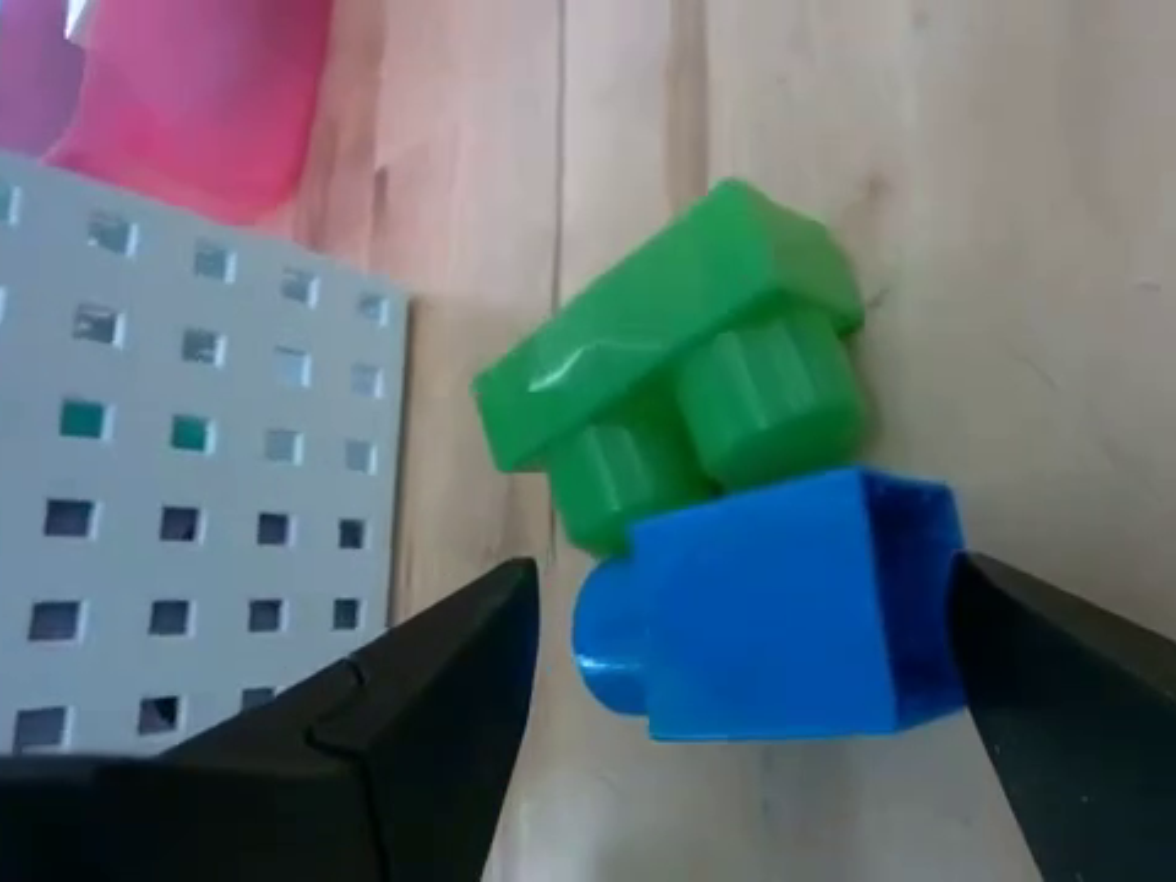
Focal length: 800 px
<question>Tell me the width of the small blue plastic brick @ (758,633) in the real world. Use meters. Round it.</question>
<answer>0.03</answer>
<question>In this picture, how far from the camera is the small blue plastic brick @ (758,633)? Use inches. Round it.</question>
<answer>4</answer>
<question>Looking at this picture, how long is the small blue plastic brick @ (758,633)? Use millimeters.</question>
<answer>56</answer>
